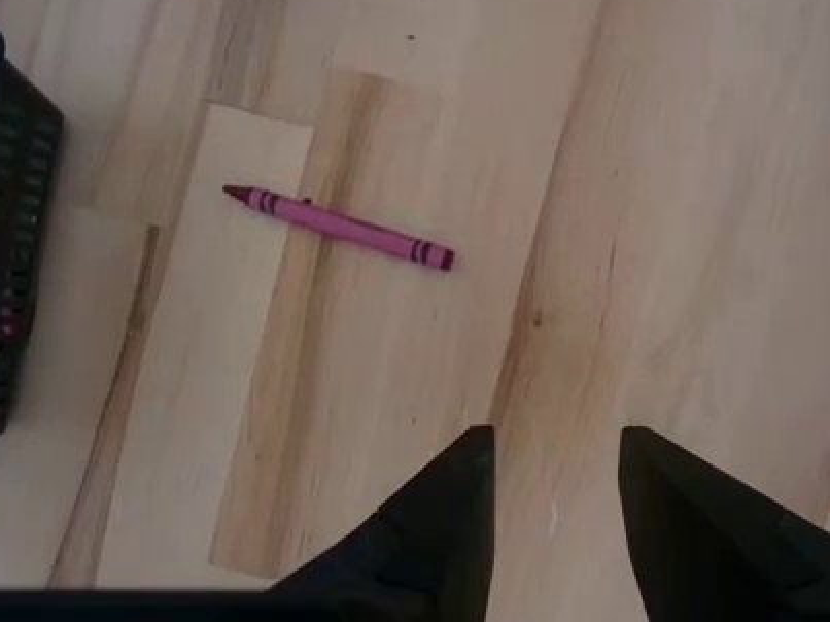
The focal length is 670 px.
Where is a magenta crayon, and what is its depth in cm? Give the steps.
Pixel: (338, 227)
Endpoints: (223, 188), (452, 262)
Apparent size = √((452 - 223)² + (262 - 188)²) = 241 px
Real size ≈ 9.2 cm
Distance = focal length · real size / apparent size = 670 · 9.2 / 241 = 25.6 cm
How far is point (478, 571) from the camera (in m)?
0.082
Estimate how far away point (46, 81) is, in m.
0.257
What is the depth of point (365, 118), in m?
0.256
